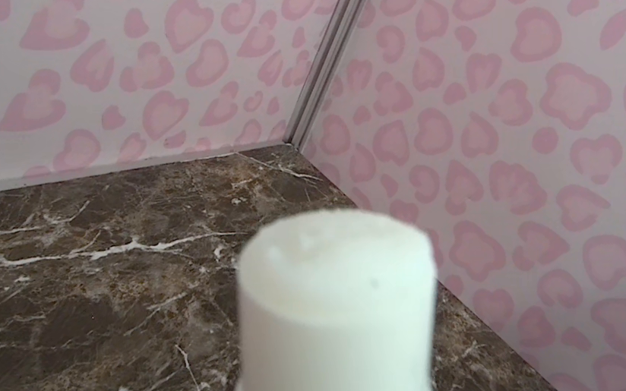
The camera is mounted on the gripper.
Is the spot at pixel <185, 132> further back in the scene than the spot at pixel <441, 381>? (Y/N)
Y
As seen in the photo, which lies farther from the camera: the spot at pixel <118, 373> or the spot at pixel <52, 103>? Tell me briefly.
Looks like the spot at pixel <52, 103>.
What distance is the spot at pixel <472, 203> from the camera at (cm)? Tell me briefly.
79.5 cm or so.
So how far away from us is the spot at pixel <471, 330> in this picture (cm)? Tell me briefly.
Approximately 71.8 cm.
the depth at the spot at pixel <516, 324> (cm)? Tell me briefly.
Looks like 78.5 cm.
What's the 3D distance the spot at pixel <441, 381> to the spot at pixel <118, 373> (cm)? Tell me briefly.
About 35.8 cm apart.
